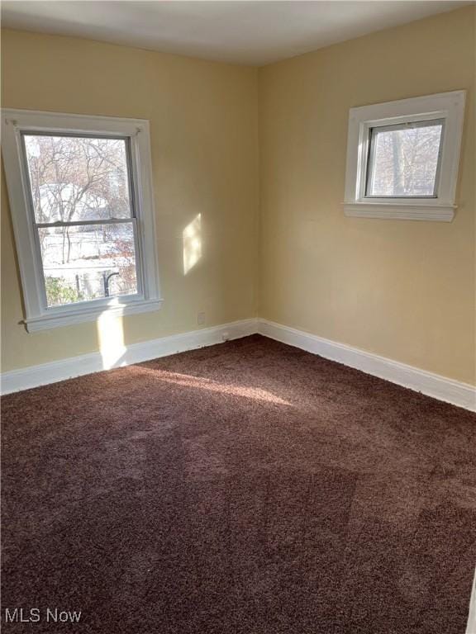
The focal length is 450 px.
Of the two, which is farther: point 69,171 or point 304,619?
point 69,171

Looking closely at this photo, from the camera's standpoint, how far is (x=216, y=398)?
10.6 feet

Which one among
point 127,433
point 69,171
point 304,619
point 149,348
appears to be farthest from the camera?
point 149,348

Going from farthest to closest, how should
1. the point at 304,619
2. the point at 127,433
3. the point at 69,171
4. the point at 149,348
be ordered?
the point at 149,348 > the point at 69,171 > the point at 127,433 > the point at 304,619

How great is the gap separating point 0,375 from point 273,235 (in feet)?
8.45

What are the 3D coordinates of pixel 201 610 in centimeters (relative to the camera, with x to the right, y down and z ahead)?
(-13, 107, 164)

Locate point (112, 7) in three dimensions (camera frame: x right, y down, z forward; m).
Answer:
(-0.71, -1.76, 2.55)

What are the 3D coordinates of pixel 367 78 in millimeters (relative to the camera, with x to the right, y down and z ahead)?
(912, -1687, 3186)

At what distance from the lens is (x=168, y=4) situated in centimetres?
251

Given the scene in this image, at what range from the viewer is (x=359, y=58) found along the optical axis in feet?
10.5

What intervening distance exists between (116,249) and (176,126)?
1.12 metres

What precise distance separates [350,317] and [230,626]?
2.55m

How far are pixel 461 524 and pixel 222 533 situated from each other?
1.07 m

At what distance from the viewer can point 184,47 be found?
335 centimetres

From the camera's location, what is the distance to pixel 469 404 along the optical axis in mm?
3000

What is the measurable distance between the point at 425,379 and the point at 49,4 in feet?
10.8

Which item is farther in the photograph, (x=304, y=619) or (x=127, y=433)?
(x=127, y=433)

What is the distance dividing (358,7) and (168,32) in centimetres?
122

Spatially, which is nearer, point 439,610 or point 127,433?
point 439,610

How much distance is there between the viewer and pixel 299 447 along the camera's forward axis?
2.62 m

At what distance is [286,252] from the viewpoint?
13.7 feet

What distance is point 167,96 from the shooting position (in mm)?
3596

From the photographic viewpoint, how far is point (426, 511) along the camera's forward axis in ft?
6.91
